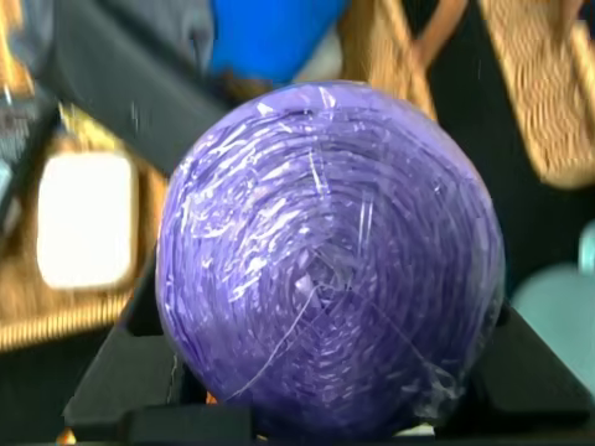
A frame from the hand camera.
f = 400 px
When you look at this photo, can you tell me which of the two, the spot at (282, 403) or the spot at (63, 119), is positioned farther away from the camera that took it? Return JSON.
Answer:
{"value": "spot at (63, 119)"}
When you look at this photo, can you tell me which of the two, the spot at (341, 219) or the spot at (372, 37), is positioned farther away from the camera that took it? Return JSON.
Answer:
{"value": "spot at (372, 37)"}
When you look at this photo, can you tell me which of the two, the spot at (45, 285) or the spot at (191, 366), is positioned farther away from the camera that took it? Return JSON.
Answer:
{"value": "spot at (45, 285)"}
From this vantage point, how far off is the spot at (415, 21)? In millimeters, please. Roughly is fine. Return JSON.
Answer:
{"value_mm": 312}
